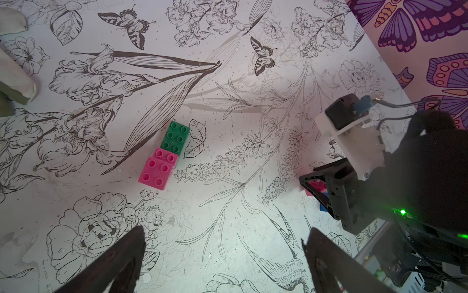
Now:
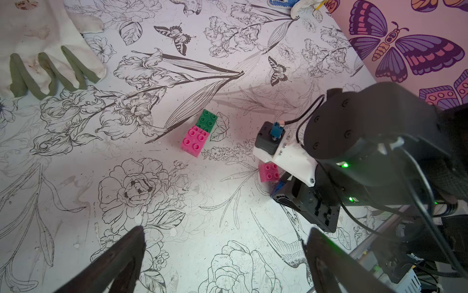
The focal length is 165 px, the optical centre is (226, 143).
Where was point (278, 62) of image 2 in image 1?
[262, 43]
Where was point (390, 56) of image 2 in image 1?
[397, 19]
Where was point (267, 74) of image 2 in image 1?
[250, 61]
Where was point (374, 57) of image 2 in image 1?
[377, 22]
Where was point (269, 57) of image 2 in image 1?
[251, 38]
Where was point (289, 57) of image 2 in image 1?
[277, 34]
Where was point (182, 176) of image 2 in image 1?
[153, 208]
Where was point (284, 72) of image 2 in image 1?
[271, 56]
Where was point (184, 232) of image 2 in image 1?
[160, 274]
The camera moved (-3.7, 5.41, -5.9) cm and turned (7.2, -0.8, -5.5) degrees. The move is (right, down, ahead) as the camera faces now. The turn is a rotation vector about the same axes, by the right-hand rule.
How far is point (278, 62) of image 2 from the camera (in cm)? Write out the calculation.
Match in image 1: (262, 43)
Lens distortion: small, but non-square pixels can throw off triangulation
Depth ≈ 44.7 cm
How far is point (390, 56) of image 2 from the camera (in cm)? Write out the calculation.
Match in image 1: (397, 19)
Lens distortion: small, but non-square pixels can throw off triangulation
Depth ≈ 50.9 cm
